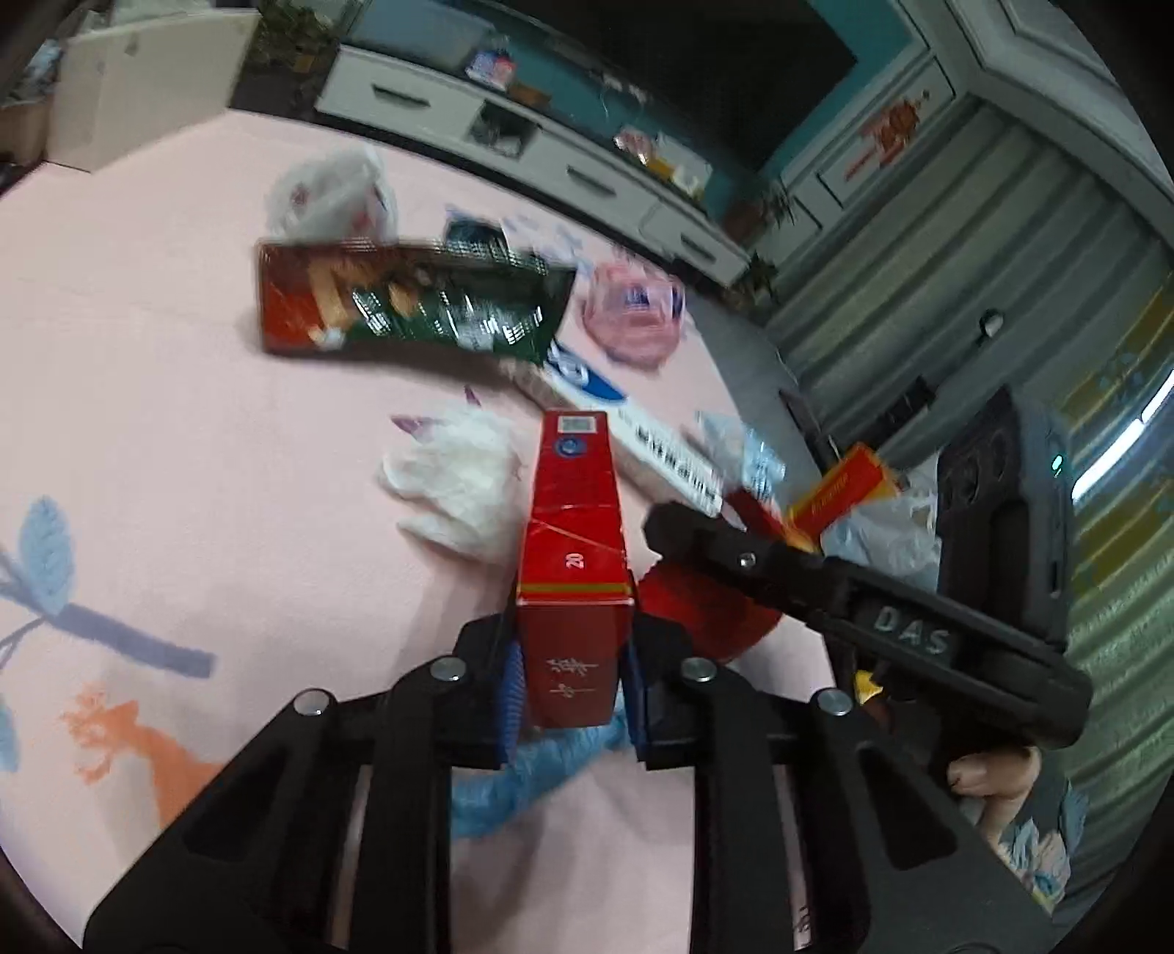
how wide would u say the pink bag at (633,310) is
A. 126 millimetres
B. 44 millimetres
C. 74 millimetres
C
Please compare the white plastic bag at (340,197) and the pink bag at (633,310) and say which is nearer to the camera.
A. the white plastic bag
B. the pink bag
A
